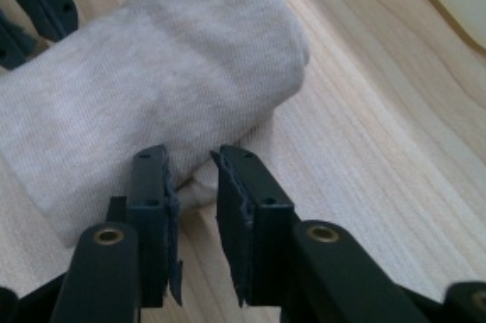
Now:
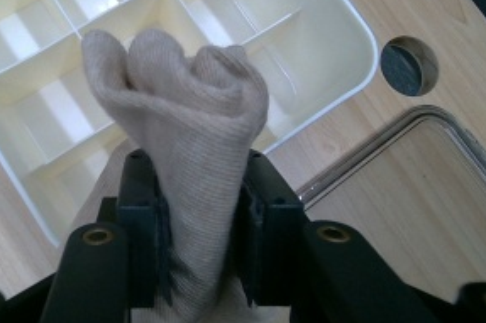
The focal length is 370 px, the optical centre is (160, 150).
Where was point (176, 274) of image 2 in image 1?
moved
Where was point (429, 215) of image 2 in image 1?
out of view
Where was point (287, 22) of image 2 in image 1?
out of view
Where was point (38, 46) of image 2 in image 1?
out of view
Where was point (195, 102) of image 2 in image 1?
moved
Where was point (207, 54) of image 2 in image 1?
moved
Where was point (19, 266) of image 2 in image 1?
[375, 101]
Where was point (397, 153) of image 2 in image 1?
out of view
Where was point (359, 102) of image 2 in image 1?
out of view
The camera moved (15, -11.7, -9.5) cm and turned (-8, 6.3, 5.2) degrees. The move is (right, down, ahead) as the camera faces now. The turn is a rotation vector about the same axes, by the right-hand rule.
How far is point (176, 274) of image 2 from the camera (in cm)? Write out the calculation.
Match in image 1: it moved, so can't triangulate
Estimated depth ≈ 8.5 cm
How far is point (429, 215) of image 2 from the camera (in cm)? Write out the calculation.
Match in image 1: out of view, so can't triangulate
Estimated depth ≈ 26.4 cm
